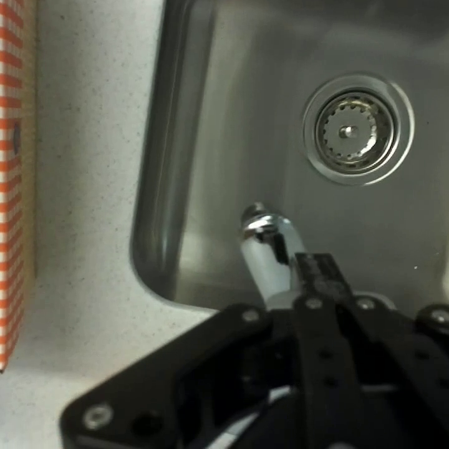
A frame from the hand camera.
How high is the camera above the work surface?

About 33.1 centimeters.

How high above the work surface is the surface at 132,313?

About 0.0 centimeters.

